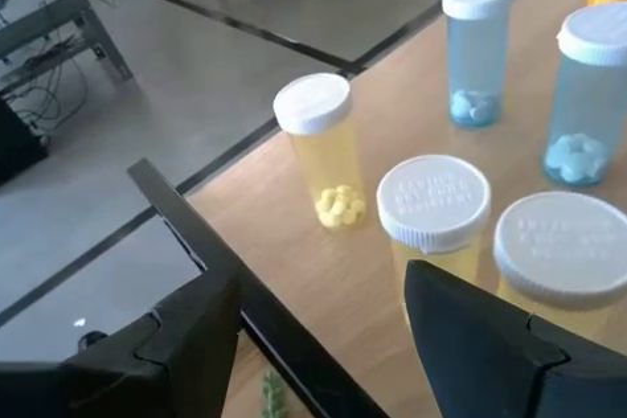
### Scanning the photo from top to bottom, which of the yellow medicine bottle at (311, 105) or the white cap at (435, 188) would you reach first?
the yellow medicine bottle

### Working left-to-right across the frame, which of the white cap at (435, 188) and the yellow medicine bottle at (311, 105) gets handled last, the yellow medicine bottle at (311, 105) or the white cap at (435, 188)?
the white cap

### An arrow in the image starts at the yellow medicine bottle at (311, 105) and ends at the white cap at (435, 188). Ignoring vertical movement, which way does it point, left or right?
right

